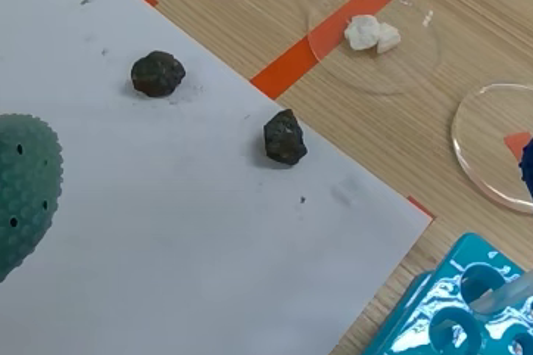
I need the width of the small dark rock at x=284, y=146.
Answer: 2.1 cm
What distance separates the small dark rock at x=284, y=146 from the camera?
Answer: 30.3 cm
